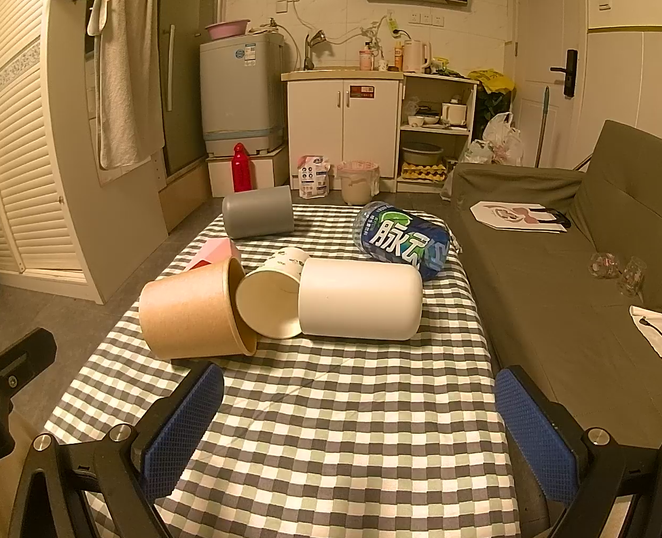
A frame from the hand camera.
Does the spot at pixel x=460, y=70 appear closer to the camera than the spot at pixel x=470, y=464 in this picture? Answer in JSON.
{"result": false}
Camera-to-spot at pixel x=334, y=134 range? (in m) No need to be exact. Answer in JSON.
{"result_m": 1.9}
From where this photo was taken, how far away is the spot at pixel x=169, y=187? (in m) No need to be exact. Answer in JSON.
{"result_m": 1.6}
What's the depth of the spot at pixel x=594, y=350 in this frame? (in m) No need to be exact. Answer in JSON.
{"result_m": 0.5}
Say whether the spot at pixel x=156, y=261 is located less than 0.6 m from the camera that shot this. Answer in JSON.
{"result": false}
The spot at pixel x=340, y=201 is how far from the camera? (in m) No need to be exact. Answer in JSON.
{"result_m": 1.9}
